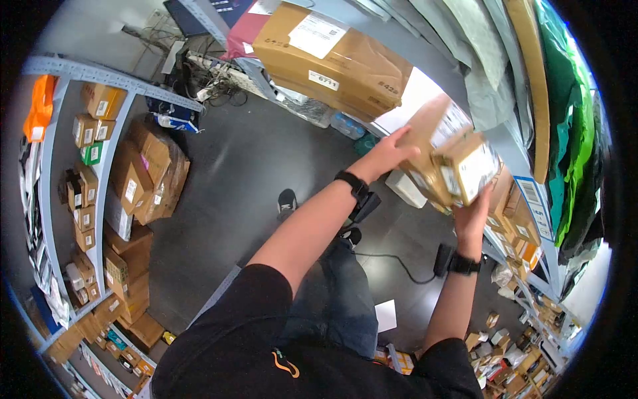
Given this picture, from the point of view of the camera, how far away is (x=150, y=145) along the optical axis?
0.860 meters

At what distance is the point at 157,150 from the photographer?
0.874 m

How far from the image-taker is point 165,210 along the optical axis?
1.015m

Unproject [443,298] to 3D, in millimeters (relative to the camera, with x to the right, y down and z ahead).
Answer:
(285, 207, 312)

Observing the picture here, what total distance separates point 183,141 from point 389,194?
1219 millimetres

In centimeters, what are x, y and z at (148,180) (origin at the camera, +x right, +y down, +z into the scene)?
(-90.3, -10.3, 91.7)

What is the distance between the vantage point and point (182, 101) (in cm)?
83.9

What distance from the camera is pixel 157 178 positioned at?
0.911m

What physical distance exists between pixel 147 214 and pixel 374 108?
126.9 centimetres

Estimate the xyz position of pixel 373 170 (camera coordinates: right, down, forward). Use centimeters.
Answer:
(12.5, -5.0, 35.8)

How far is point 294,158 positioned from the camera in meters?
1.225

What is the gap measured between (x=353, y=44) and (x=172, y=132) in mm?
1164

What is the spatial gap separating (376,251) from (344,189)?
0.942 meters

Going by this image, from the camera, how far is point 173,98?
0.773m

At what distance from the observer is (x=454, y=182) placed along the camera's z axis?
308 millimetres

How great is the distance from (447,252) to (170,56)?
1335 millimetres

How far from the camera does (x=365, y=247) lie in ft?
3.733
